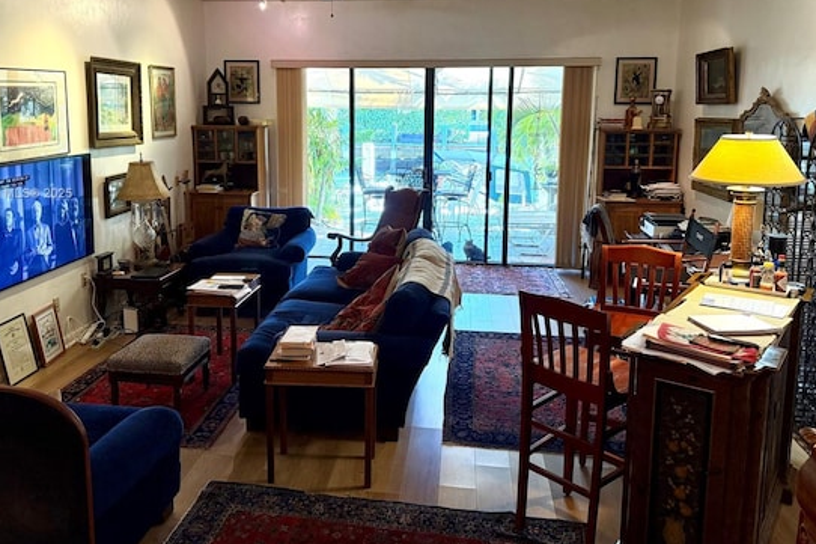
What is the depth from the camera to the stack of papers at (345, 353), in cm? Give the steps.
Edge pixels: (316, 353), (376, 353)
Actual size across the line of sight ≈ 29.7 cm
Size in the image = 376 - 316 = 60 px
Focal length ≈ 630 px
Distance from the camera = focal length * actual size / size in the image = 630 * 29.7 / 60 = 311.9 cm
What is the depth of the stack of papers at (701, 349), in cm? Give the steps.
Edge pixels: (645, 334), (756, 363)
Actual size across the line of sight ≈ 38.7 cm
Size in the image = sqrt((756 - 645)^2 + (363 - 334)^2) = 115 px
Distance from the camera = focal length * actual size / size in the image = 630 * 38.7 / 115 = 212.0 cm
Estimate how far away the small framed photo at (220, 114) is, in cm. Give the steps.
Edge pixels: (202, 115), (234, 115)
Actual size across the line of sight ≈ 36.6 cm
Size in the image = 234 - 202 = 32 px
Distance from the camera = focal length * actual size / size in the image = 630 * 36.6 / 32 = 720.6 cm
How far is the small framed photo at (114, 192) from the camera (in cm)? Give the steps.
Edge pixels: (112, 175), (117, 215)
Actual size across the line of sight ≈ 33.9 cm
Size in the image = sqrt((117 - 112)^2 + (215 - 175)^2) = 40 px
Distance from the camera = focal length * actual size / size in the image = 630 * 33.9 / 40 = 533.9 cm
